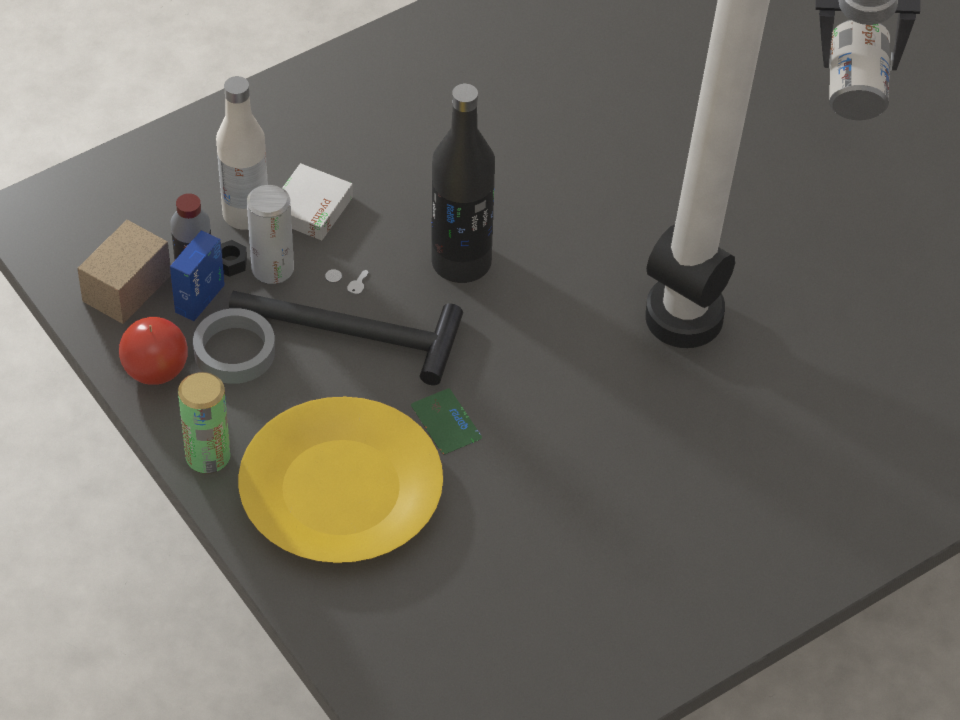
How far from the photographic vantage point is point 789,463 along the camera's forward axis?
10.357 feet

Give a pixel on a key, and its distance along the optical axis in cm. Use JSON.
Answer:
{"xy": [357, 284], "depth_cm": 331.3}

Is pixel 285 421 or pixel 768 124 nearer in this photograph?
pixel 285 421

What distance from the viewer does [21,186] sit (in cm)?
340.8

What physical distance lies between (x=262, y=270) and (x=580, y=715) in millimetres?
726

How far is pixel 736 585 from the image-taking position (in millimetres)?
3047

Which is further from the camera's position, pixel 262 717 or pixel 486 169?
pixel 262 717

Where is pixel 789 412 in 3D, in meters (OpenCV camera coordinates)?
(0.374, 0.063, 3.204)

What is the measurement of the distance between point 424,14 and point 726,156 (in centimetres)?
71.7

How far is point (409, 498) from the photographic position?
3104 millimetres

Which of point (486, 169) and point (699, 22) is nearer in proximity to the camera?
point (486, 169)

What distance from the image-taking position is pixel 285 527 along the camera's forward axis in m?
3.072

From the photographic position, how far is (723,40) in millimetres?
2924

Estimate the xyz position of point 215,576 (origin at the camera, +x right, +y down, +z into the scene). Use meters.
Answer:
(-0.376, 0.308, 3.766)

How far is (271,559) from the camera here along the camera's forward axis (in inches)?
120.35

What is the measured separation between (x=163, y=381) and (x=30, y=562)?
2.284ft

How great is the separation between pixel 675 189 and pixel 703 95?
1.431 feet

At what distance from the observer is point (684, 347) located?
10.686 ft
